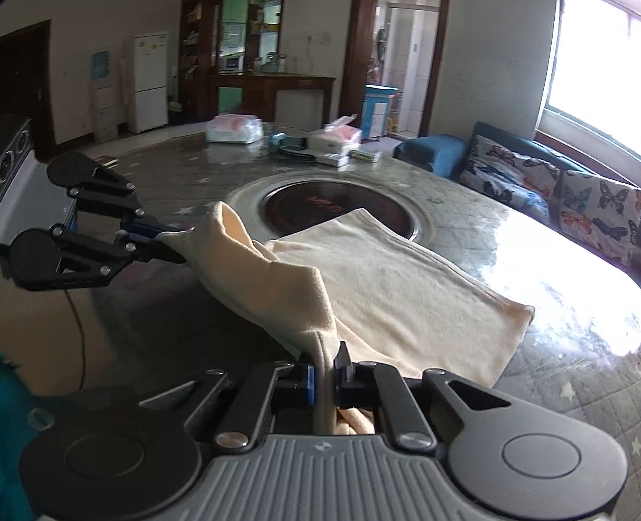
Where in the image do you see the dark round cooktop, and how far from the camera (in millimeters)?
(336, 206), 492 millimeters
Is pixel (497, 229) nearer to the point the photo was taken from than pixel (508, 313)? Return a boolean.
false
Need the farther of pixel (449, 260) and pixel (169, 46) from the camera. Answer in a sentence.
Seen from the camera, of pixel (449, 260) and pixel (169, 46) the further one is pixel (169, 46).
